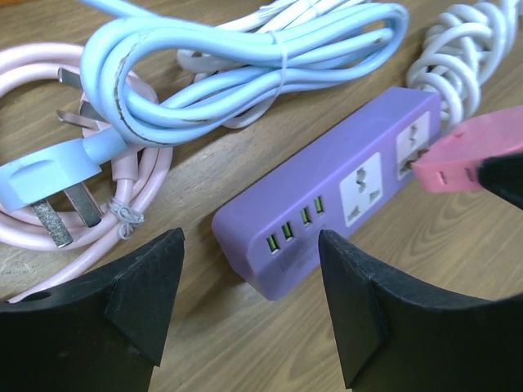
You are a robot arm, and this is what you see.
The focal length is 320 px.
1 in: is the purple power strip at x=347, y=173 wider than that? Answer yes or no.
yes
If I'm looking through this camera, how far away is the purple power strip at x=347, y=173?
16.5 cm
